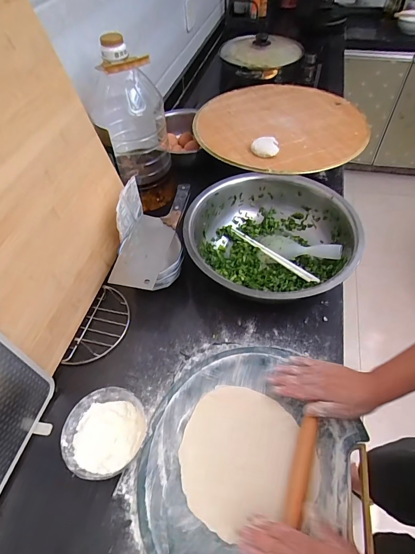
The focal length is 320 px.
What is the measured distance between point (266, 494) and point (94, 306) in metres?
0.45

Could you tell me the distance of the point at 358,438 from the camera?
1.613 feet

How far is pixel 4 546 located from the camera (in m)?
0.44

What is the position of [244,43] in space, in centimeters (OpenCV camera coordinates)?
(12.2, -76.7, 106.9)

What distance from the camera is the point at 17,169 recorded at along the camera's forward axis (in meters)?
0.49

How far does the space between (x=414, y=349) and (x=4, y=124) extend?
0.67 metres

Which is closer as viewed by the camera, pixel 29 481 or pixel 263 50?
pixel 29 481

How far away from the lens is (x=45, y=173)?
0.53 meters

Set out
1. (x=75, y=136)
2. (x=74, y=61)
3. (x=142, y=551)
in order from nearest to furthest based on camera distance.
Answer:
(x=142, y=551), (x=75, y=136), (x=74, y=61)

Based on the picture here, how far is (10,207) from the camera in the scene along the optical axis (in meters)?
0.47

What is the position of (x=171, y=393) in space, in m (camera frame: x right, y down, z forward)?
(-0.060, 0.194, 0.543)

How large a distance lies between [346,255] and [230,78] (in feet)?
2.34

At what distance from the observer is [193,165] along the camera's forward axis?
892 mm

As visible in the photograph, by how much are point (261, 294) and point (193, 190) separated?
509 millimetres

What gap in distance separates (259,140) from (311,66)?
2.424ft

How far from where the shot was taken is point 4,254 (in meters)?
0.47

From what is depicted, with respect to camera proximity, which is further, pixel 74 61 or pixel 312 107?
pixel 312 107

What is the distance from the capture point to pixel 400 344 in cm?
148.0

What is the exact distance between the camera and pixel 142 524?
1.439ft

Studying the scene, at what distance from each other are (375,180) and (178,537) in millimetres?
2173

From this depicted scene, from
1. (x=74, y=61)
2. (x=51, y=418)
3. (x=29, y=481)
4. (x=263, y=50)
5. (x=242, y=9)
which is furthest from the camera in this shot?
(x=242, y=9)

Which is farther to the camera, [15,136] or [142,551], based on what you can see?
[15,136]

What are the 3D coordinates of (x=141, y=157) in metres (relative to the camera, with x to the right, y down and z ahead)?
(-0.151, -0.271, 0.738)
